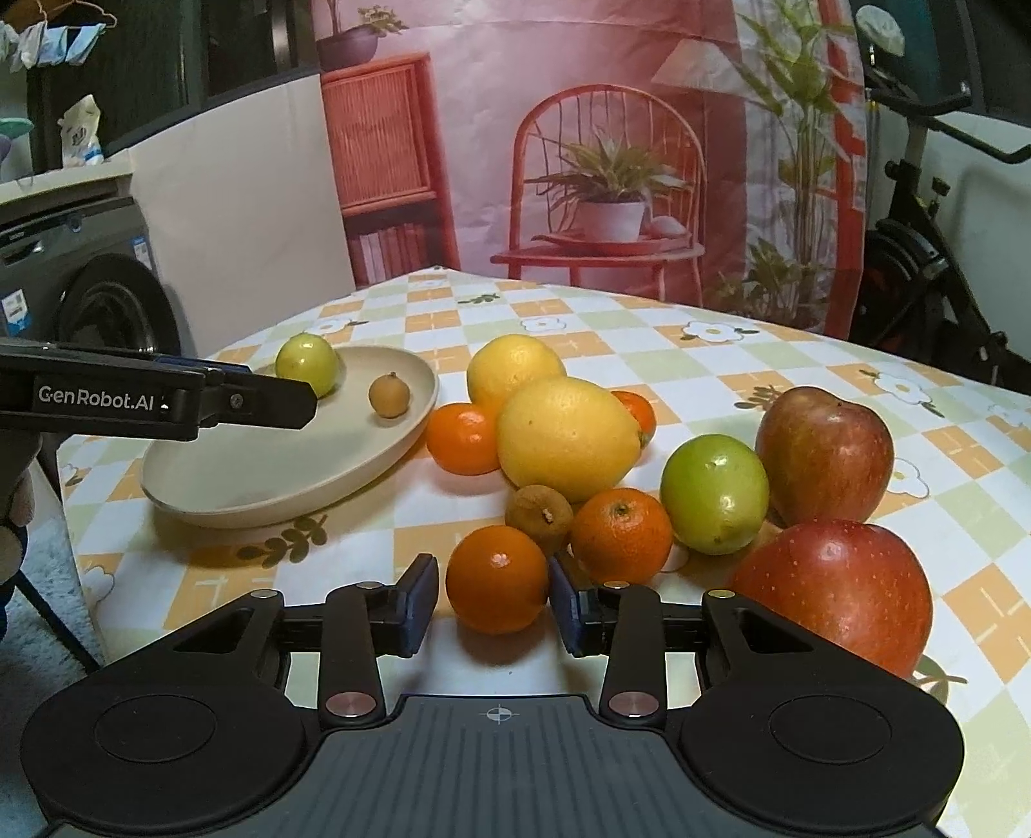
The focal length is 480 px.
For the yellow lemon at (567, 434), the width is 2.4 inches.
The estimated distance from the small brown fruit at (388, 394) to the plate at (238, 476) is 4.2 inches.
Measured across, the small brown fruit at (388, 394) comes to 1.1 inches.
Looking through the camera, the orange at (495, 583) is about 5.1 inches away.
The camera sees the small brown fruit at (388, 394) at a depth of 11.3 inches.
